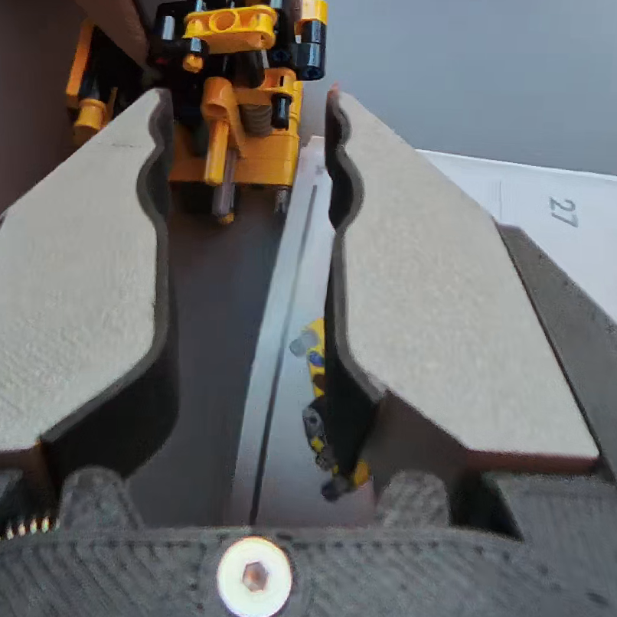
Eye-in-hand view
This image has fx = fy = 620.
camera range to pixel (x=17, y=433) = 2.6 inches
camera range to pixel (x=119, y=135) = 4.2 inches
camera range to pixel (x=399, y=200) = 3.9 inches
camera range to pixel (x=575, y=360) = 3.2 inches
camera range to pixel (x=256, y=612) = 2.3 inches
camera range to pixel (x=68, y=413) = 2.7 inches
